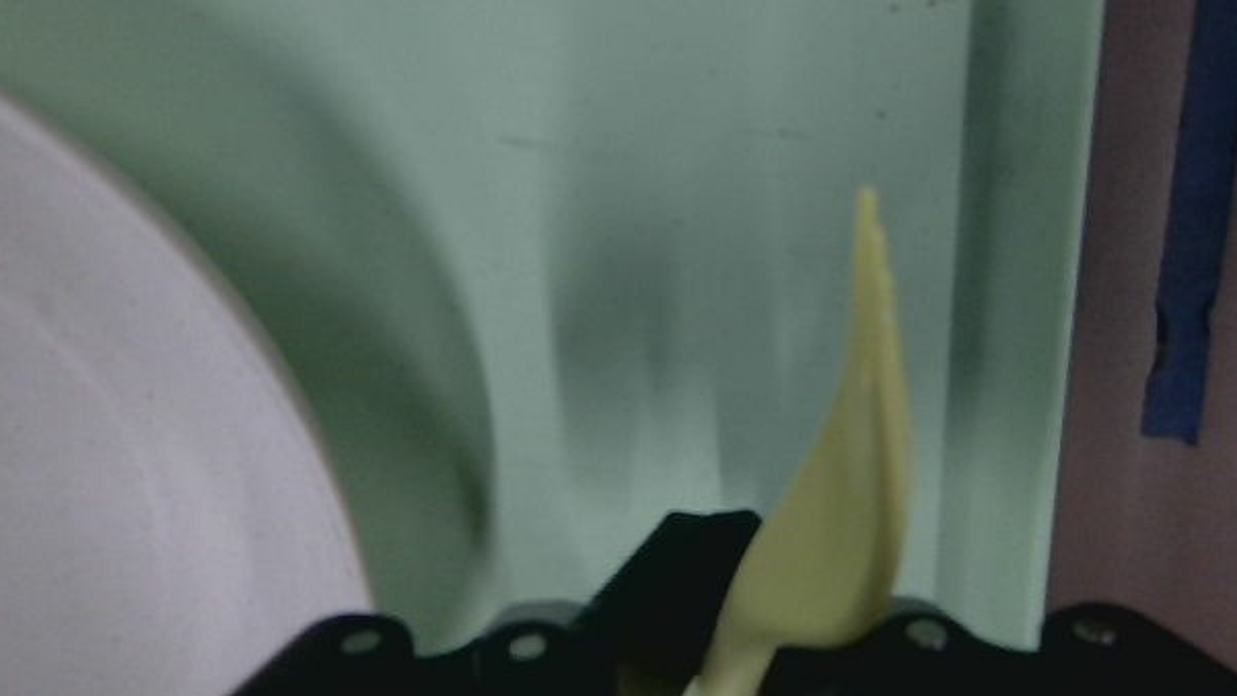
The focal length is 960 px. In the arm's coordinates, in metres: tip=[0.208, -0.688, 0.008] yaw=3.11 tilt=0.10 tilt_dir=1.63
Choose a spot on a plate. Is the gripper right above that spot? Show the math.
Plate: at (165, 534)
Going straight down, the gripper lands at: (706, 537)
Gap right in the image ≈ -0.092 m
Gap up in the image ≈ 0.005 m
Image right, in the arm's axes = (cos(yaw), sin(yaw)) = (cos(3.11), sin(3.11)) = (-1.000, 0.032)
Image up, in the arm's axes = (-sin(yaw), cos(yaw)) = (-0.032, -1.000)
Move = gap right · image right + gap up · image up = -0.092 · (-1.000, 0.032) + 0.005 · (-0.032, -1.000) = (0.092, -0.008) m
New position = tip + move = (0.208, -0.688) + (0.092, -0.008) = (0.300, -0.696) m
Distance to move = √(0.092² + (-0.008)²) = 0.092 m
Lined up (within 0.02 m)? 0.092 ≥ 0.02, so no
